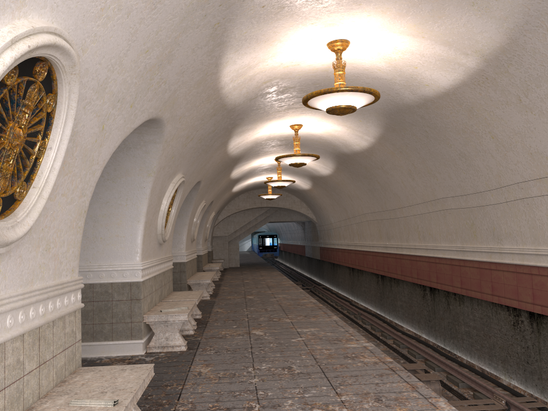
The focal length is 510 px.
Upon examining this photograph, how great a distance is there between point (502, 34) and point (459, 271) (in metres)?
5.50

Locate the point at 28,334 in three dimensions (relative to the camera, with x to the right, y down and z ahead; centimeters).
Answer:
(-153, 81, 318)

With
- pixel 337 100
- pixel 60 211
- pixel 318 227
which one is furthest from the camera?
pixel 318 227

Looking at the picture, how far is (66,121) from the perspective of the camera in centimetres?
315

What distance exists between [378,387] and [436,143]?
5256 millimetres

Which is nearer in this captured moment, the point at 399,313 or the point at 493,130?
the point at 493,130

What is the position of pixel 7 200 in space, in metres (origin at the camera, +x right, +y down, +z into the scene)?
(-1.58, -0.03, 3.01)

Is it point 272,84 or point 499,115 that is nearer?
point 499,115

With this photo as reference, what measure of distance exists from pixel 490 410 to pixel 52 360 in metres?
6.15

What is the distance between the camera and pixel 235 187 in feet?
66.8

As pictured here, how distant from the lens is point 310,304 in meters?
11.3

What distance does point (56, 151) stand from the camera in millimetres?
3147

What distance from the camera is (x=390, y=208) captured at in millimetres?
13636

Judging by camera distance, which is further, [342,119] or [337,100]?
[342,119]

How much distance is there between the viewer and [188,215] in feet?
42.1

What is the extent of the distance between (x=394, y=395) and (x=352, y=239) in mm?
14346

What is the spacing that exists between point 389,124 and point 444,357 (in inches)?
190

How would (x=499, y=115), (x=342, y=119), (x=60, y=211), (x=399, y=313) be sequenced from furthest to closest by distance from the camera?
(x=399, y=313)
(x=342, y=119)
(x=499, y=115)
(x=60, y=211)

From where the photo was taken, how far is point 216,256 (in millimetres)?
27006

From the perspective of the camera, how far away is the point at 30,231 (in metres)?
3.18

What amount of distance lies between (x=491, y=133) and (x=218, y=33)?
14.6ft

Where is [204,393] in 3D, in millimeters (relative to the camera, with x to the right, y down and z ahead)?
(-677, 1845, 5016)

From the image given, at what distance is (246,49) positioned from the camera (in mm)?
5900
